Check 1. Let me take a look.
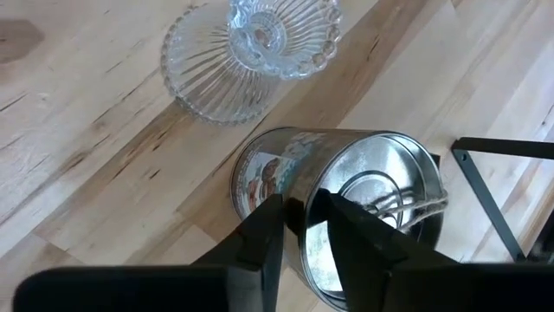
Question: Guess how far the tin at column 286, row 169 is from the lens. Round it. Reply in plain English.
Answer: Close to 11 centimetres.

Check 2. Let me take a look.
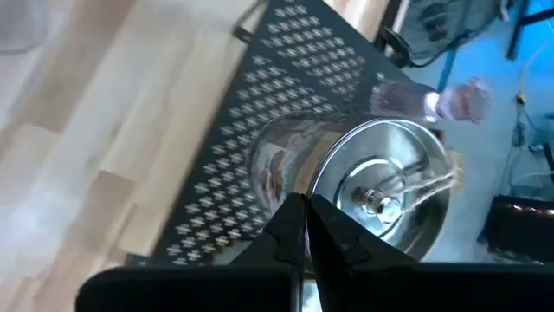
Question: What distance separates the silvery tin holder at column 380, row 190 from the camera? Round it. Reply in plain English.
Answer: Its depth is about 12 centimetres.

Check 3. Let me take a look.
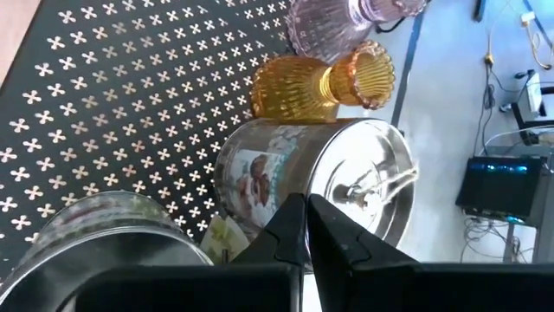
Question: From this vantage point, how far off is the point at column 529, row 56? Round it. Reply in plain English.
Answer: The camera is 272 centimetres from the point at column 529, row 56.

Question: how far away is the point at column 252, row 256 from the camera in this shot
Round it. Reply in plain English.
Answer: About 6 centimetres from the camera.

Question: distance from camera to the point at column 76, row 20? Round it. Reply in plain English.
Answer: Roughly 16 centimetres.

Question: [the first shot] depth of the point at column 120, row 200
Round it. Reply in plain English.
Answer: Roughly 14 centimetres.

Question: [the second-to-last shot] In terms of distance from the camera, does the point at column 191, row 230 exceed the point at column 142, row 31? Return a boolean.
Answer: false

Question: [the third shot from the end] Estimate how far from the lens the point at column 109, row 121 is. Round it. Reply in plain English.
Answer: 13 centimetres.

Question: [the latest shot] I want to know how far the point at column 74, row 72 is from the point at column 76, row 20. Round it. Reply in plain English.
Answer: 3 centimetres or so.

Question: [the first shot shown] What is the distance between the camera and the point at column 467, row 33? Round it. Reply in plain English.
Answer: Looks like 21 centimetres.

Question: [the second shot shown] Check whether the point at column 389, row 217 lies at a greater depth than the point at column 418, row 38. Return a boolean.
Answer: false

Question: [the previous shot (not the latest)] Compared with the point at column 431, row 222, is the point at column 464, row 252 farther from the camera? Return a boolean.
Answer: true

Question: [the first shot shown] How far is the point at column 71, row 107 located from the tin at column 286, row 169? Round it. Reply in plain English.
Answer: approx 10 centimetres

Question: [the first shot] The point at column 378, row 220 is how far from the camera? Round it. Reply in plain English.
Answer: Its depth is about 8 centimetres.

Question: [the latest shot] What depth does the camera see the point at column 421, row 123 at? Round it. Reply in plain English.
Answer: That's 180 centimetres.

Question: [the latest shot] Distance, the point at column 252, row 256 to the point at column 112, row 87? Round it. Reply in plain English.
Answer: Close to 16 centimetres.

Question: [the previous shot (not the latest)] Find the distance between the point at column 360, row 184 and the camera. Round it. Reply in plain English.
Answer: 12 centimetres, roughly.

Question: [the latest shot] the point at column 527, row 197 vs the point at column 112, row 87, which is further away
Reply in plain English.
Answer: The farther one is the point at column 527, row 197.

